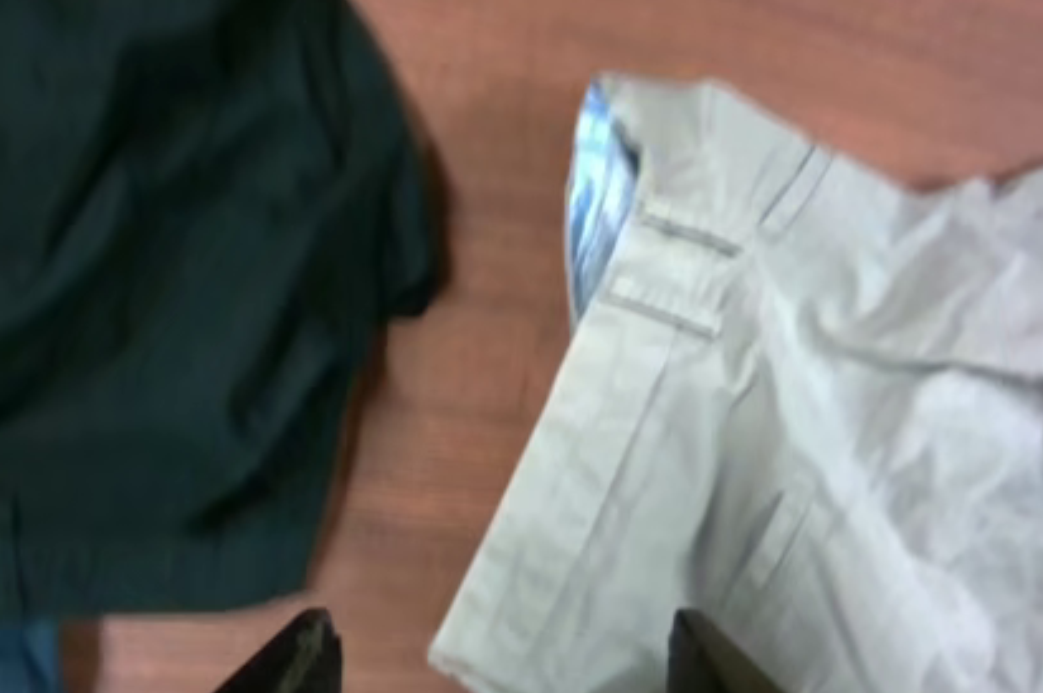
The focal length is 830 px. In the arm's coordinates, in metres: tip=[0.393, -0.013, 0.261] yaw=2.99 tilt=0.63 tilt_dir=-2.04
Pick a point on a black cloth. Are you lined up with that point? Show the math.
Black cloth: pixel (67, 233)
Where the gripper would land, going straight down: (365, 517)
Error right in the picture ≈ -0.102 m
Error up in the picture ≈ 0.094 m
Picture right, in the arm's axes = (cos(yaw), sin(yaw)) = (cos(2.99), sin(2.99)) = (-0.989, 0.151)
Picture up, in the arm's axes = (-sin(yaw), cos(yaw)) = (-0.151, -0.989)
Move = error right × picture right + error up × picture up = -0.102 × (-0.989, 0.151) + 0.094 × (-0.151, -0.989) = (0.087, -0.108) m
New position = tip + move = (0.393, -0.013) + (0.087, -0.108) = (0.480, -0.121) m
Length of the move = √(0.087² + (-0.108)²) = 0.139 m
Lined up (within 0.02 m)? 0.139 ≥ 0.02, so no
